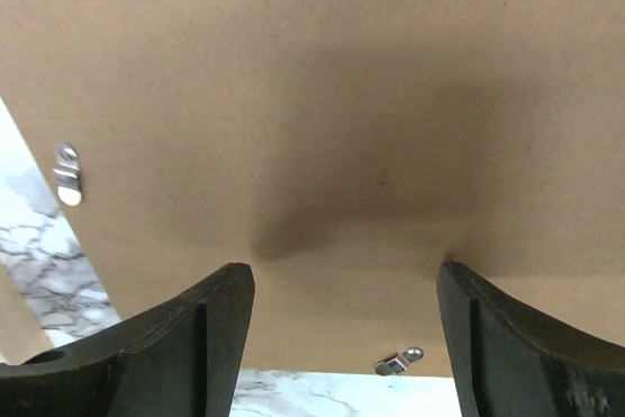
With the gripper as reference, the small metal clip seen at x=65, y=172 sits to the left.
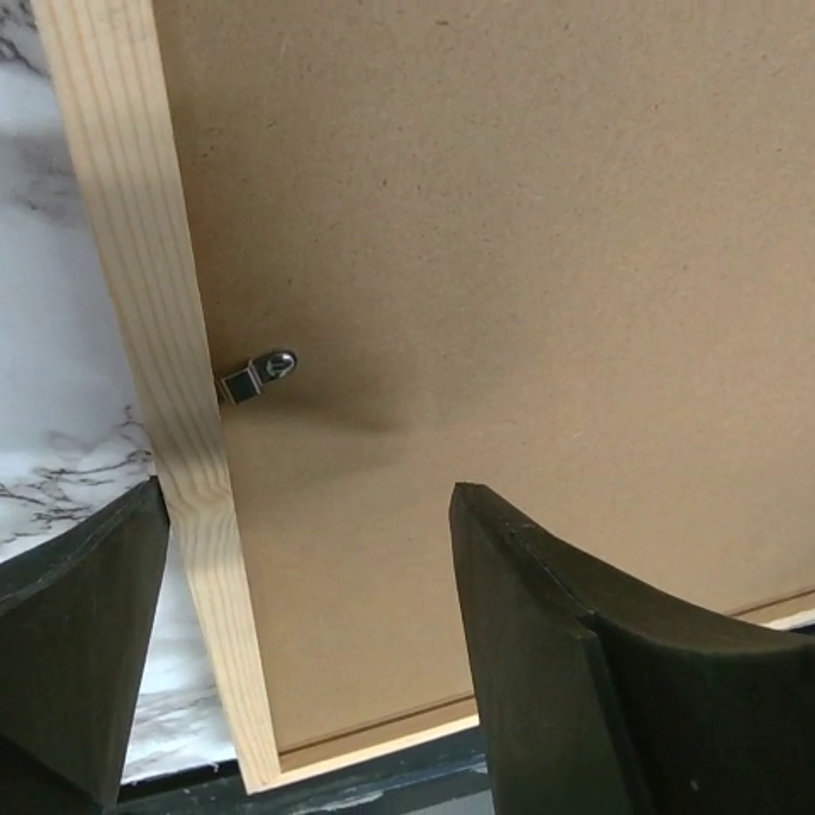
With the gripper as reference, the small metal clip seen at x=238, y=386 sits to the left.
